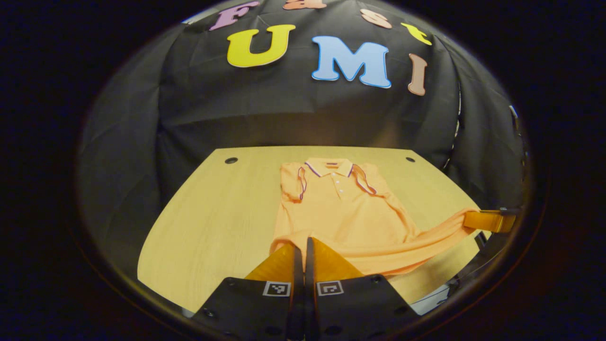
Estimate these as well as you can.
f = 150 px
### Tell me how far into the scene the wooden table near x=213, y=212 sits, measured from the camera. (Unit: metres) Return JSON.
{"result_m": 0.338}

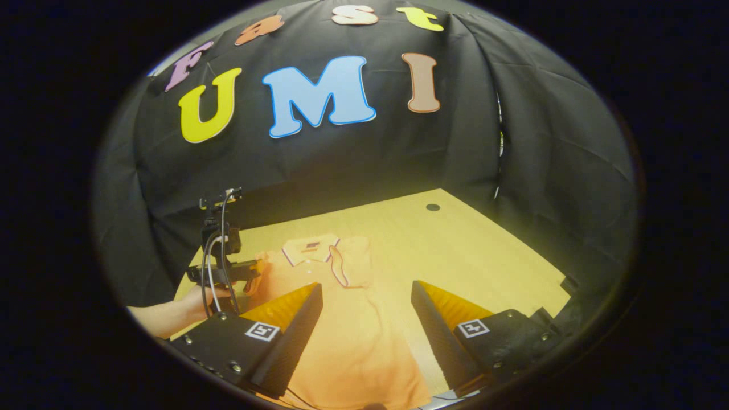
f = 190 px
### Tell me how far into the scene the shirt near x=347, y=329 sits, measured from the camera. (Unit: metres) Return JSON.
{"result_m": 0.264}

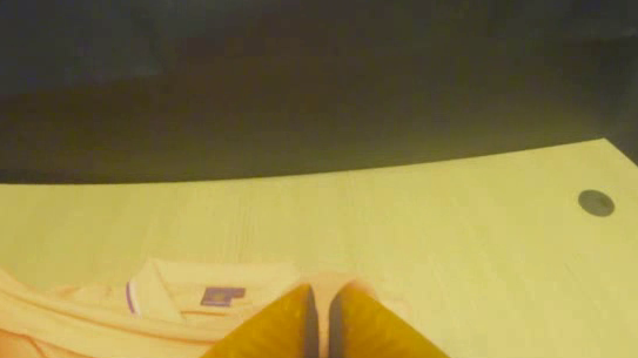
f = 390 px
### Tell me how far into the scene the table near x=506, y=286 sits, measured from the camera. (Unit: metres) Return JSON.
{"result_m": 0.311}

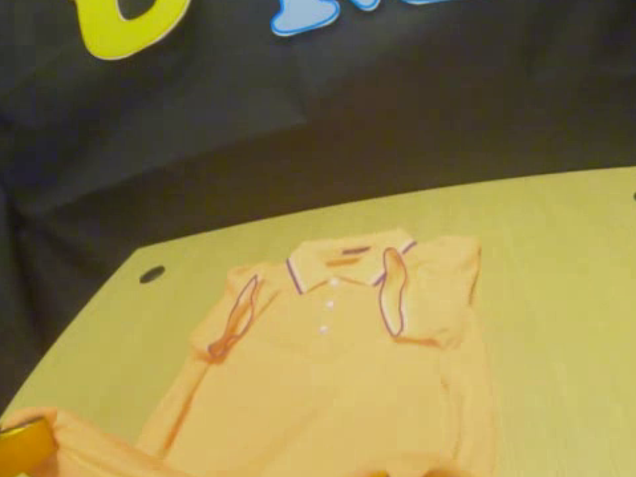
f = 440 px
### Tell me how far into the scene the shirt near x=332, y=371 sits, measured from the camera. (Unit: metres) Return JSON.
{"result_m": 0.362}

